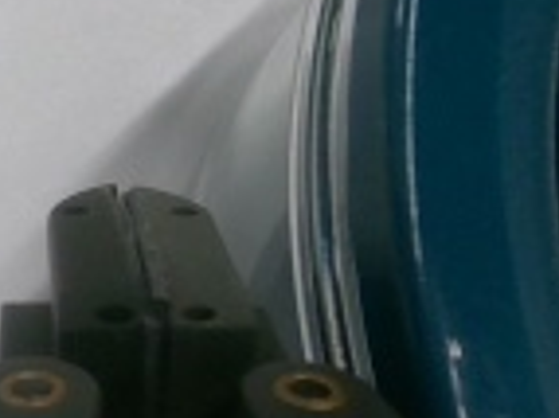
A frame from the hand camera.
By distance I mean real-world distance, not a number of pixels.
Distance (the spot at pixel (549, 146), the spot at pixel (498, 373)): 24 mm
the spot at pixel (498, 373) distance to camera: 82 mm
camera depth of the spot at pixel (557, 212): 92 mm
